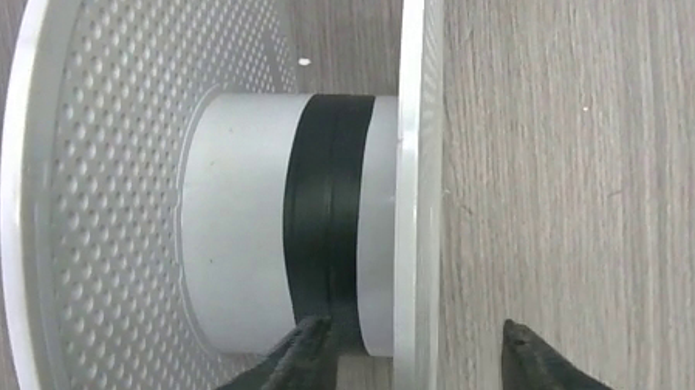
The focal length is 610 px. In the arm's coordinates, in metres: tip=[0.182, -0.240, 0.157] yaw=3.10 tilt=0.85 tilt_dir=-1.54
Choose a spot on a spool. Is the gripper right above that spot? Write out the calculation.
Spool: at (245, 218)
Going straight down, the gripper lands at: (418, 334)
Gap right in the picture ≈ -0.043 m
Gap up in the picture ≈ 0.029 m
Picture right, in the arm's axes = (cos(yaw), sin(yaw)) = (cos(3.10), sin(3.10)) = (-0.999, 0.042)
Picture up, in the arm's axes = (-sin(yaw), cos(yaw)) = (-0.042, -0.999)
Move = gap right · picture right + gap up · picture up = -0.043 · (-0.999, 0.042) + 0.029 · (-0.042, -0.999) = (0.042, -0.031) m
Target = tip + move = (0.182, -0.240) + (0.042, -0.031) = (0.224, -0.271) m
Distance to move = √(0.042² + (-0.031)²) = 0.052 m
Lined up (within 0.02 m)? 0.052 ≥ 0.02, so no
